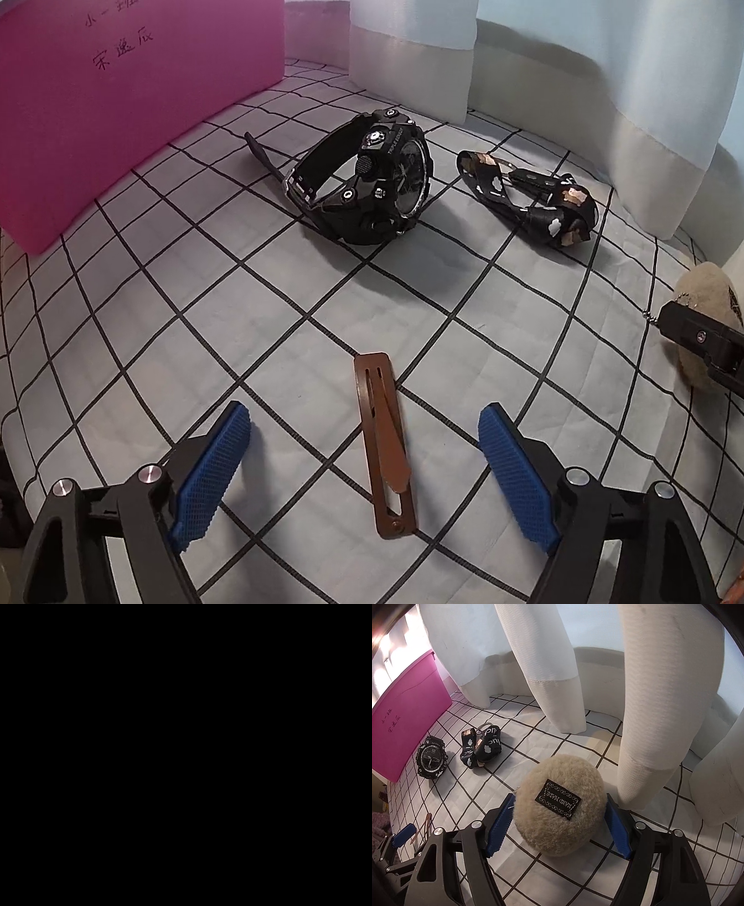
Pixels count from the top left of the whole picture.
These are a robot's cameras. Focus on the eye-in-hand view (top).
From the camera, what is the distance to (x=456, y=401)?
0.122m

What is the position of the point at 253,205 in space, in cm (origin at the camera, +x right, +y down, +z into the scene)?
(-6.7, -5.5, 18.1)

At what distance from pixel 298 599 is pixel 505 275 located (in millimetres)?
163

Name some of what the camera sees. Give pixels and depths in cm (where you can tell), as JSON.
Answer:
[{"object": "pink box", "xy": [106, 84]}, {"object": "cloth", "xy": [198, 289], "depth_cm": 14.8}, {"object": "pom-pom", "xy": [705, 288]}, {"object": "black patterned lanyard strap", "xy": [531, 198], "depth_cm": 19.1}, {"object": "brown hair clip", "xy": [384, 446], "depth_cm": 11.0}, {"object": "black sport watch", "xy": [365, 179], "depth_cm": 13.0}]

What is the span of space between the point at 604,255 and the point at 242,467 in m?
0.215

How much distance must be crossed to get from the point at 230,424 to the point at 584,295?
169 millimetres

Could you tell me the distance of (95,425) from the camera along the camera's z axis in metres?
0.107

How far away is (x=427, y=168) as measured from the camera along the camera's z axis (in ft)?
0.523

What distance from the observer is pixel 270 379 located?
0.125 m

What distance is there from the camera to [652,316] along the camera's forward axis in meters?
0.146

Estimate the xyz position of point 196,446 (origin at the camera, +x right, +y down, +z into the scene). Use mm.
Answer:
(-48, 40, 79)

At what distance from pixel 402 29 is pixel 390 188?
172mm

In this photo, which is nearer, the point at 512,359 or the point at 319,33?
the point at 512,359

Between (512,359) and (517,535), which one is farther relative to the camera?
(512,359)

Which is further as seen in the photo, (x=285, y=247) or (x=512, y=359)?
(x=285, y=247)

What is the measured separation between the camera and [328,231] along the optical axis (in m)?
0.157

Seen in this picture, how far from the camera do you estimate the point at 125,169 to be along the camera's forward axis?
20.2cm

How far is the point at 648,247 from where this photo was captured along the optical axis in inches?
6.99
